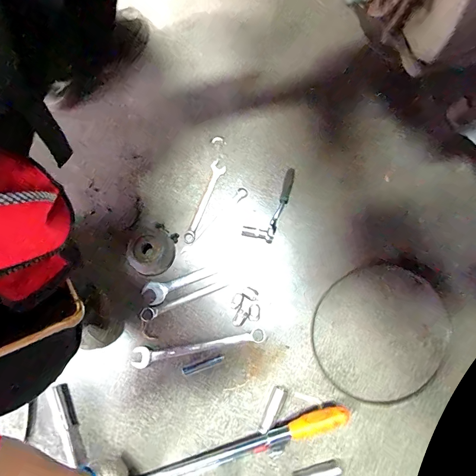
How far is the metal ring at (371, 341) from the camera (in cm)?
59.8
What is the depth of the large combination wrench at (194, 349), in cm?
59.4
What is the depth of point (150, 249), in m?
0.606
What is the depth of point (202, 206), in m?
0.646
